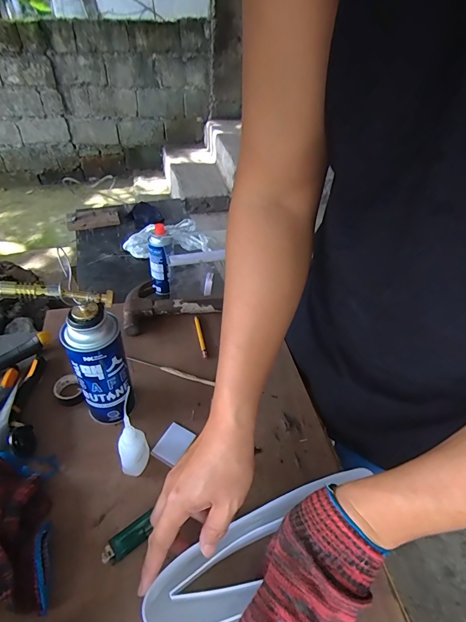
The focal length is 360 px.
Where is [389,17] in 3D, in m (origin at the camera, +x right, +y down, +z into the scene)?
(0.083, -0.155, 0.196)

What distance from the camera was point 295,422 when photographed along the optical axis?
0.516 m

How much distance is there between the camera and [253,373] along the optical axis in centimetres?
35.9

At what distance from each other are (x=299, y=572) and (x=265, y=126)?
0.389 m

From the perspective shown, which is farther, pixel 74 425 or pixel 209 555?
pixel 74 425

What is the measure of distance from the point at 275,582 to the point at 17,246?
266.9cm

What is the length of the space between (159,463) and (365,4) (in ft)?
1.560

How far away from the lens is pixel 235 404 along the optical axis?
1.157 ft

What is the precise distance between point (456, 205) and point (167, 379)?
0.437 metres

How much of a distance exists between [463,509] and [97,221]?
49.07 inches

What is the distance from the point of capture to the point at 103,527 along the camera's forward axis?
398mm

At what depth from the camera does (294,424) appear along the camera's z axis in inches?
20.20

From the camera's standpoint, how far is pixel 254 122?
0.306 metres

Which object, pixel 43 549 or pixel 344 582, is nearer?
pixel 344 582

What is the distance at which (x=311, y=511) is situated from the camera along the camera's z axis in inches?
13.67

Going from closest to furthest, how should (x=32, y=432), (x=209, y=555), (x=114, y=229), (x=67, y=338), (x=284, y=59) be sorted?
(x=284, y=59), (x=209, y=555), (x=67, y=338), (x=32, y=432), (x=114, y=229)

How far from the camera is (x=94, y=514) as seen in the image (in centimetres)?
40.8

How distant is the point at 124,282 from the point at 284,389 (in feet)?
2.151

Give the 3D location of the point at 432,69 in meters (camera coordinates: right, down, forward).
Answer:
(0.105, -0.128, 0.197)

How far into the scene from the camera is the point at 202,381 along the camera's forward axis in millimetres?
553

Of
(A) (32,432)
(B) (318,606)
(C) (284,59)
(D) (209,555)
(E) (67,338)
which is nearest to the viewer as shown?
(C) (284,59)

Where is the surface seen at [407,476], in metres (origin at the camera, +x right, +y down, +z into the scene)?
(0.154, 0.146, 0.322)

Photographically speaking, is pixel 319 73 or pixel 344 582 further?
pixel 344 582
